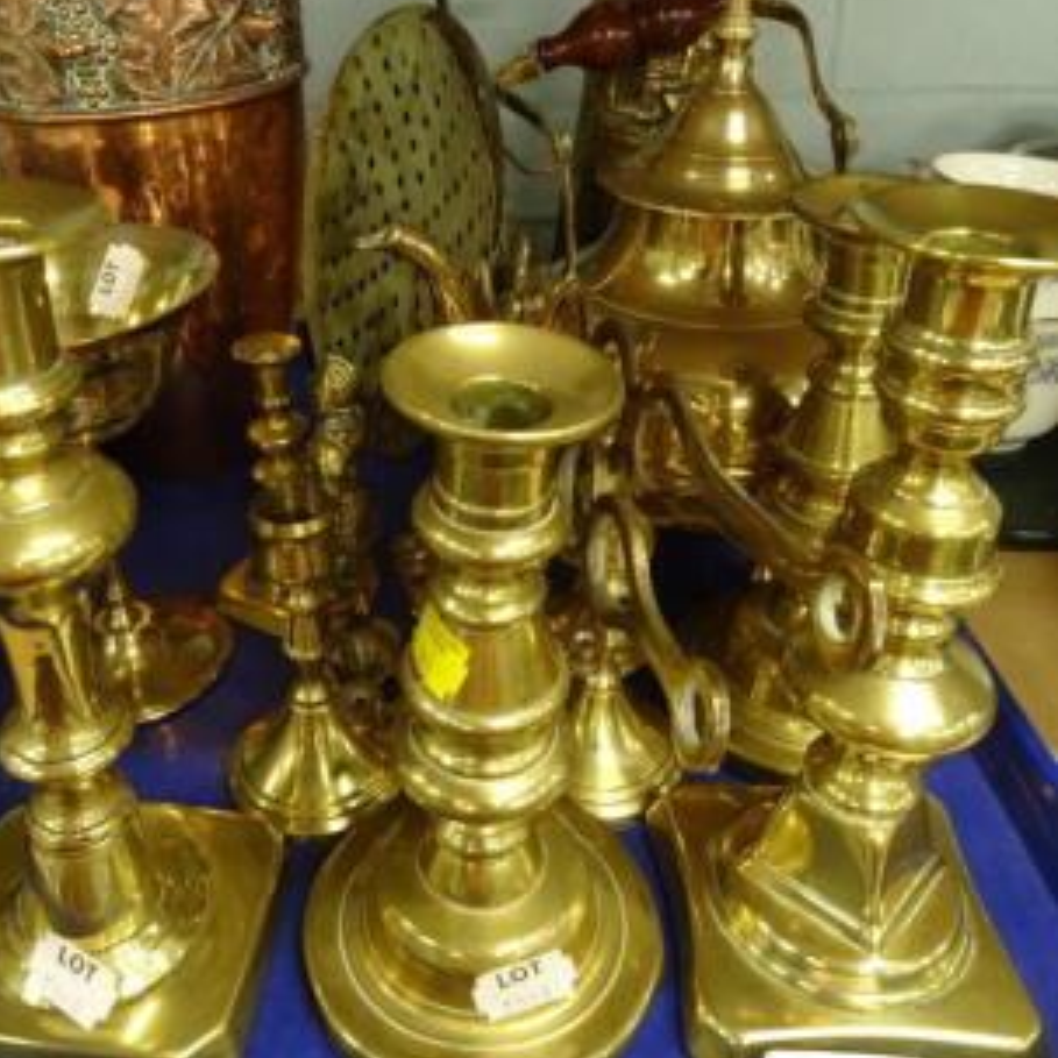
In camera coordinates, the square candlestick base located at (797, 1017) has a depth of 42 centimeters.
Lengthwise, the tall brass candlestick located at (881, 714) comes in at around 22 centimeters.
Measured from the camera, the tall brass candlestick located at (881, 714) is 40 centimeters away.
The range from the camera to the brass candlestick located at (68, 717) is 41 centimeters.
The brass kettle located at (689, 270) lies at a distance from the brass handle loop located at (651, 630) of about 13 centimeters.
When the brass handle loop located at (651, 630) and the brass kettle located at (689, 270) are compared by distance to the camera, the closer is the brass handle loop.
